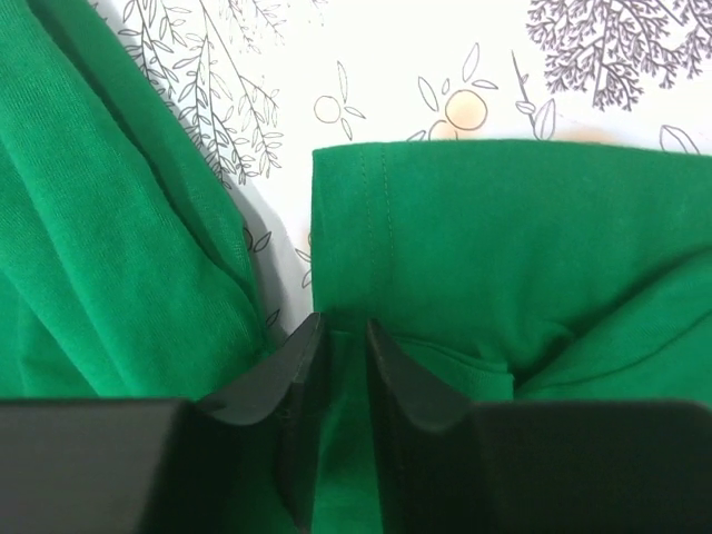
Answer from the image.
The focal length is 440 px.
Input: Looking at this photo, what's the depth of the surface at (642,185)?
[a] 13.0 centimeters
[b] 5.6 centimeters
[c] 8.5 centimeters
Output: [a] 13.0 centimeters
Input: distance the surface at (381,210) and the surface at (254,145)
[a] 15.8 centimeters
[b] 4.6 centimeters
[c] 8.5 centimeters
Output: [b] 4.6 centimeters
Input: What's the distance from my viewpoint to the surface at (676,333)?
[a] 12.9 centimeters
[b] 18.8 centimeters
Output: [a] 12.9 centimeters
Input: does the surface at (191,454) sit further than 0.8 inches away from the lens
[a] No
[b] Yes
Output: [b] Yes
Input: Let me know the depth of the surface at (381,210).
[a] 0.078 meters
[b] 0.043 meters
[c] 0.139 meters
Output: [c] 0.139 meters
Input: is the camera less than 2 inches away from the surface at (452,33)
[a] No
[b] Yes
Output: [a] No
